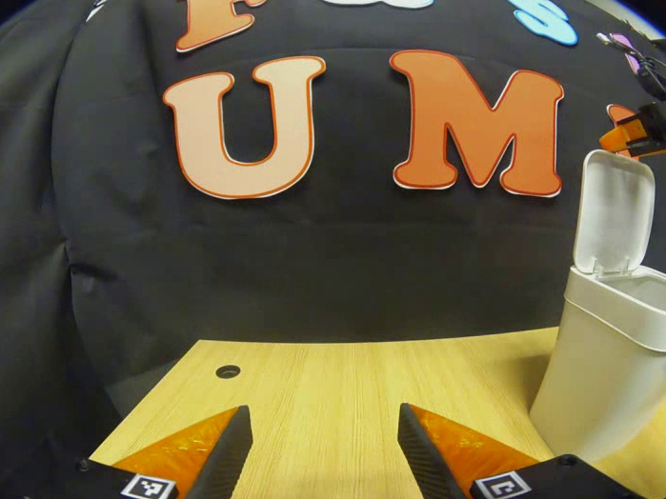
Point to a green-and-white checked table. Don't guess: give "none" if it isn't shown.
none
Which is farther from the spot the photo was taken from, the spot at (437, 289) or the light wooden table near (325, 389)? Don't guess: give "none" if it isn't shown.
The spot at (437, 289).
